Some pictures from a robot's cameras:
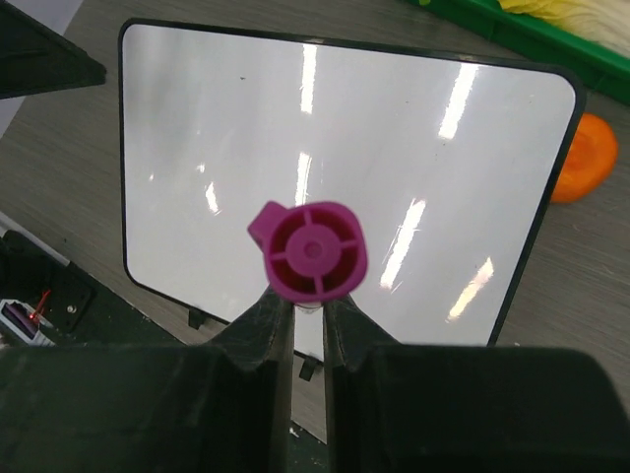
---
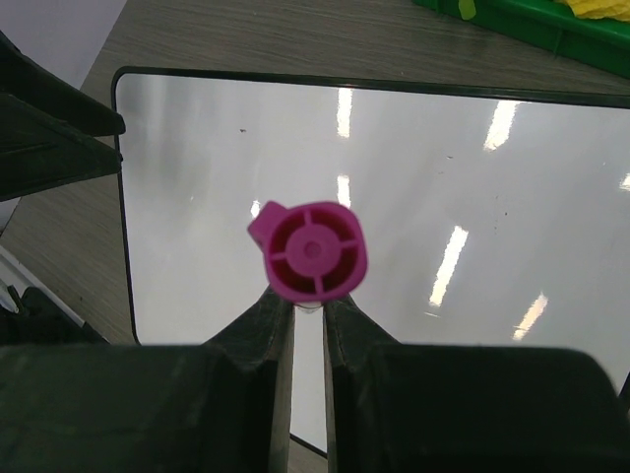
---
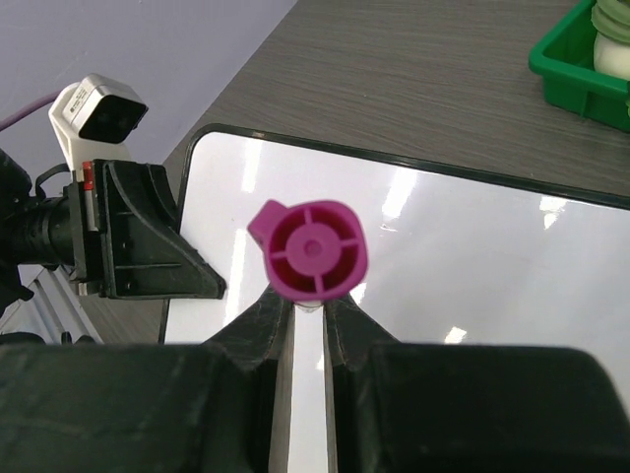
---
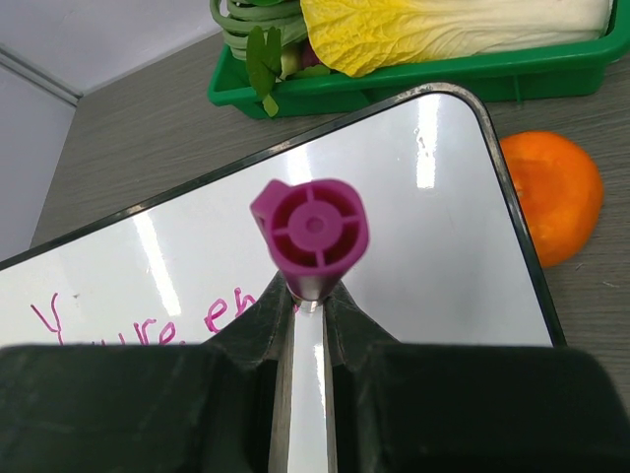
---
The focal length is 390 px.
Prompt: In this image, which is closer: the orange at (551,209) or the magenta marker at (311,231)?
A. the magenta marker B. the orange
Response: A. the magenta marker

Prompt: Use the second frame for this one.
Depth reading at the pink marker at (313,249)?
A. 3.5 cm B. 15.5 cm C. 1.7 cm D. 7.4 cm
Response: D. 7.4 cm

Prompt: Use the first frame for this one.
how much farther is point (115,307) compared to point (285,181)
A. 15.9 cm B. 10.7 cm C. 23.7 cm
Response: A. 15.9 cm

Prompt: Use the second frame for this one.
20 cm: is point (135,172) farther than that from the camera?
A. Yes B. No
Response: A. Yes

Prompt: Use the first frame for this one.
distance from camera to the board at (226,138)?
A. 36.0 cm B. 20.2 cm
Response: A. 36.0 cm

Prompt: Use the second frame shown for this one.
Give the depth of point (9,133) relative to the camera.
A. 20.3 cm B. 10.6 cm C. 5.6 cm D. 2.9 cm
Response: A. 20.3 cm

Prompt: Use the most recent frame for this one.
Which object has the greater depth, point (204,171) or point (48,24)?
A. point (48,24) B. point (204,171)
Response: A. point (48,24)

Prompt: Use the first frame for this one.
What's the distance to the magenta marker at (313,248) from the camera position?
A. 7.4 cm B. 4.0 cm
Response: A. 7.4 cm

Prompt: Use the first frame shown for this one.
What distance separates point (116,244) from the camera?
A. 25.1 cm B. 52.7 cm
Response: B. 52.7 cm

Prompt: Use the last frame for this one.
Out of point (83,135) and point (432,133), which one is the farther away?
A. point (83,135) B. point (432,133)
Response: A. point (83,135)

